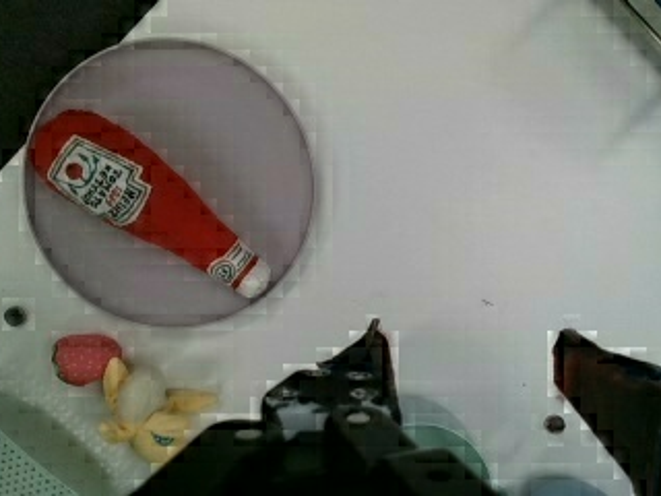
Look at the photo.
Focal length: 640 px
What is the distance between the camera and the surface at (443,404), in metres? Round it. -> Roughly 0.59 metres from the viewpoint.
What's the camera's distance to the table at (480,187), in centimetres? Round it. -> 59 centimetres.
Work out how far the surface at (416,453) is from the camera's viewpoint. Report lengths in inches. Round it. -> The camera is 3 inches from the surface at (416,453).
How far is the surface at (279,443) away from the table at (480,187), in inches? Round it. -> Roughly 20 inches.
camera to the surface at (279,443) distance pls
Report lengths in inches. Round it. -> Somewhere near 4 inches.
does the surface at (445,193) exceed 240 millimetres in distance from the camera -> Yes
